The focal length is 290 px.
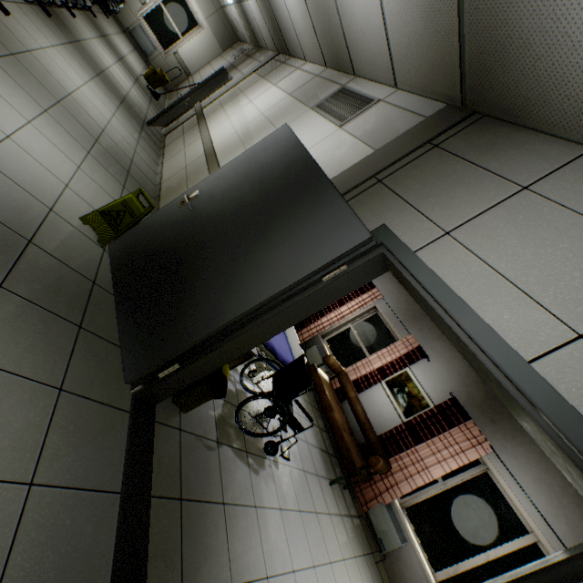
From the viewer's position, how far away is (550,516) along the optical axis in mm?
4215

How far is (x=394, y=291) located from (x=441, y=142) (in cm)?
562

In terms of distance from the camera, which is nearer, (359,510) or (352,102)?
(352,102)

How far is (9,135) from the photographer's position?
2.45 meters

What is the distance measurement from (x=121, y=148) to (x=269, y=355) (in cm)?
382

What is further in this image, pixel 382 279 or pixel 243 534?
pixel 382 279

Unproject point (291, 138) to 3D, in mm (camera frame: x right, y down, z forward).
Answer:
(4, -1285, 2455)

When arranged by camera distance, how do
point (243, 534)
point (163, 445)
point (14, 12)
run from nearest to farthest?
point (163, 445) → point (243, 534) → point (14, 12)

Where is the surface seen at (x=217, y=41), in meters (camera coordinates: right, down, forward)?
(-2.71, -9.13, 10.65)

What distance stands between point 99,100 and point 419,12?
4.82 metres

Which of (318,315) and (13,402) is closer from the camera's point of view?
(13,402)

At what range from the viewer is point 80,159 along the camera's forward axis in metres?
3.24

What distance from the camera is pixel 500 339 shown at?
127cm

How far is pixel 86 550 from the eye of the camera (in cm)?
142

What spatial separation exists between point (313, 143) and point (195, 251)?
6.14 feet

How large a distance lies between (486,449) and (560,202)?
4902 mm

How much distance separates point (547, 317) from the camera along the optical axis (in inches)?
49.6

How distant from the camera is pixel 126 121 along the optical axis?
527 cm

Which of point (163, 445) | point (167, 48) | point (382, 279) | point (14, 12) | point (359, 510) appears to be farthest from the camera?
point (167, 48)

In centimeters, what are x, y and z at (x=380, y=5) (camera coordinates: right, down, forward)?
(79, -253, 258)

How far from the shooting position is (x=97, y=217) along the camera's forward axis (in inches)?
107

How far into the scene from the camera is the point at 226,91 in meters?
6.64

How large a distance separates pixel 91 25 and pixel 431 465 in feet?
38.0
